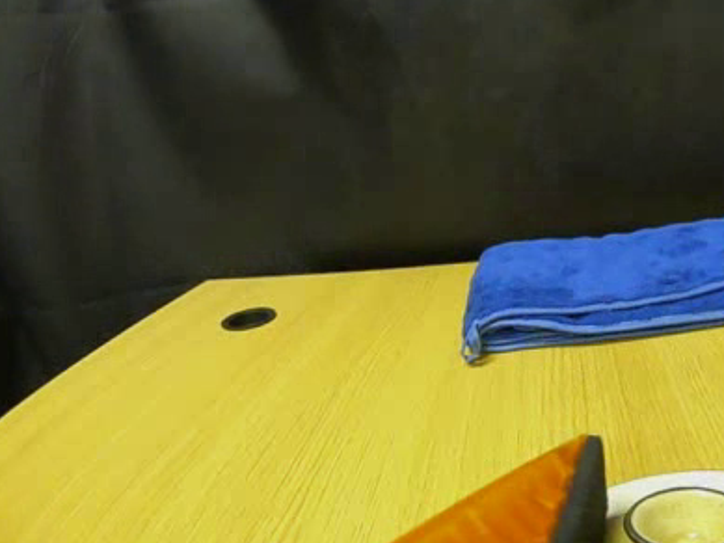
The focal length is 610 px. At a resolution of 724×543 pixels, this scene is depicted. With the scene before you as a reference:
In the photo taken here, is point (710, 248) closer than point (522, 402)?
No

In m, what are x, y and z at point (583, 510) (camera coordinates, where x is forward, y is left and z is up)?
(0.113, -0.040, -0.059)

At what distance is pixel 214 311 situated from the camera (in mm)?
632

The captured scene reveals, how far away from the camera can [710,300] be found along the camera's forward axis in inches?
14.26

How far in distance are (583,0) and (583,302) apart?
323 mm

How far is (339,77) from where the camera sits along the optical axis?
0.60 meters

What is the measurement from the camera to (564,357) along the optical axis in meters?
0.37

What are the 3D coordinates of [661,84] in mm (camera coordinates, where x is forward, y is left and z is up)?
(479, -271, 201)

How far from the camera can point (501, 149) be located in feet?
1.85

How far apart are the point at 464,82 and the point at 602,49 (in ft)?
0.46

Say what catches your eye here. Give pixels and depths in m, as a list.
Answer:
- folded blue towel [676, 272]: 0.417 m
- light wooden worktop [283, 419]: 0.374 m

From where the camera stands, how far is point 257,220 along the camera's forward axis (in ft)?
2.31

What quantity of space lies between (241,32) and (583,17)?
0.38 meters

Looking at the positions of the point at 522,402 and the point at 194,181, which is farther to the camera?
the point at 194,181

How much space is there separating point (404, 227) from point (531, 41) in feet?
0.83

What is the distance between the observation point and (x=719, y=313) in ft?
1.13

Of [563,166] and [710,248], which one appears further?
[563,166]

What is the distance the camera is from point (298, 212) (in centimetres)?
67.9
